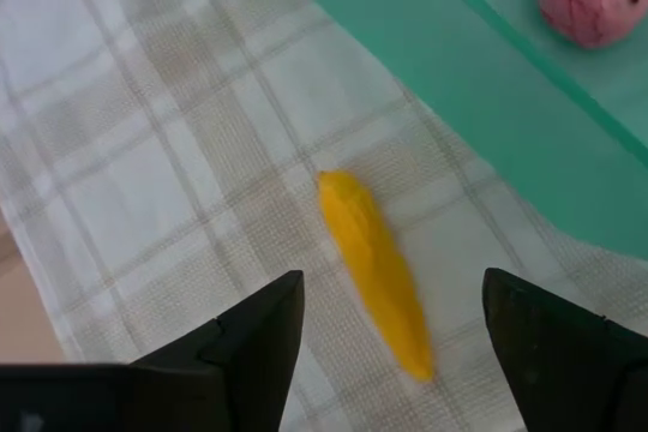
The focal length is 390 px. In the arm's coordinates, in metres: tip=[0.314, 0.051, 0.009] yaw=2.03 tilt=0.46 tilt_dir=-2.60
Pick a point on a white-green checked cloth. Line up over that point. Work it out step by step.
White-green checked cloth: at (167, 180)
Going straight down, the gripper lands at: (384, 287)
Gap right in the picture ≈ -0.068 m
Gap up in the picture ≈ 0.034 m
Picture right, in the arm's axes = (cos(yaw), sin(yaw)) = (cos(2.03), sin(2.03)) = (-0.443, 0.896)
Picture up, in the arm's axes = (-sin(yaw), cos(yaw)) = (-0.896, -0.443)
Move = gap right × picture right + gap up × picture up = -0.068 × (-0.443, 0.896) + 0.034 × (-0.896, -0.443) = (0.000, -0.076) m
Goal = tip + move = (0.314, 0.051) + (0.000, -0.076) = (0.314, -0.025) m
Distance to move = √(0.000² + (-0.076)²) = 0.076 m
Lined up before moving (within 0.02 m)? 0.076 ≥ 0.02, so no
